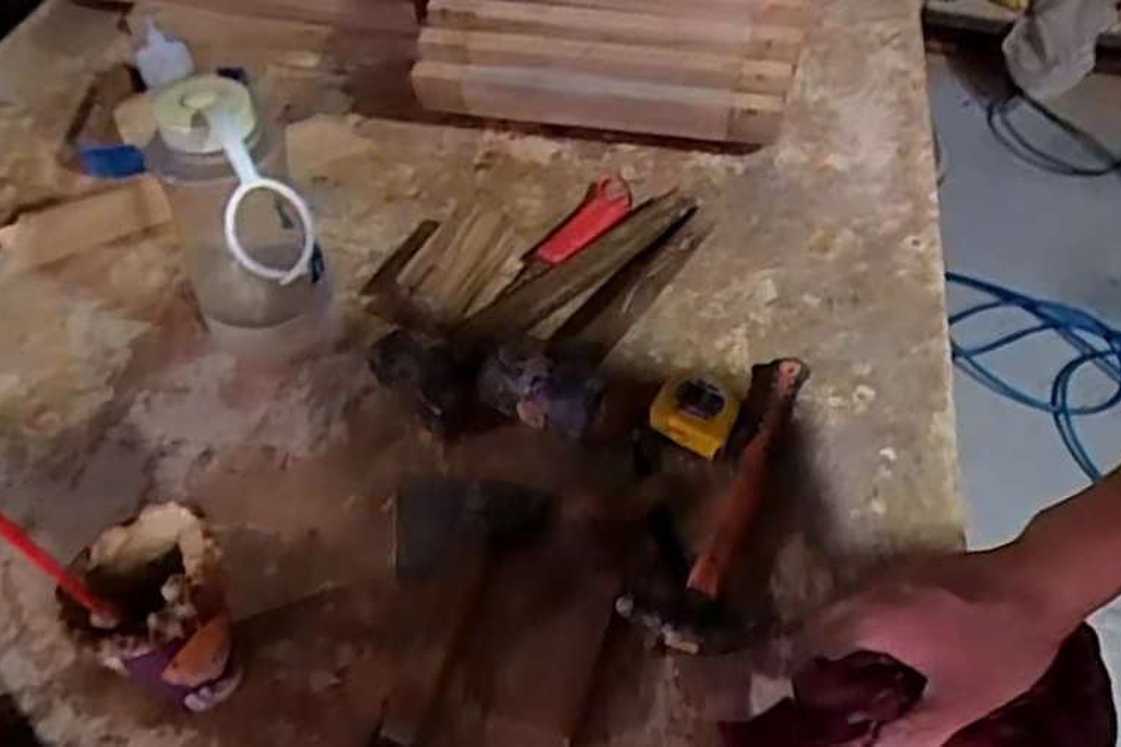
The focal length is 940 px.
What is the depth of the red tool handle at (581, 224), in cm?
94.2
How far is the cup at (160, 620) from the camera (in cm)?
56.8
